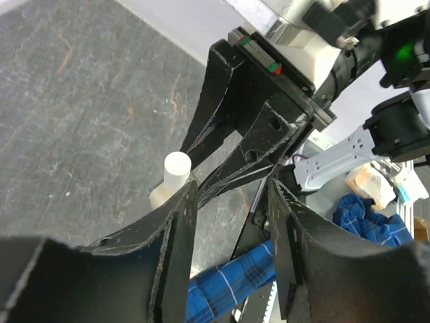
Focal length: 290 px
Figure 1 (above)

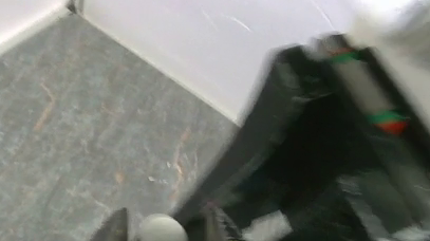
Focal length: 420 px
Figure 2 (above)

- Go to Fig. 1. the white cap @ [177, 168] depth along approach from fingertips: 1.6 centimetres
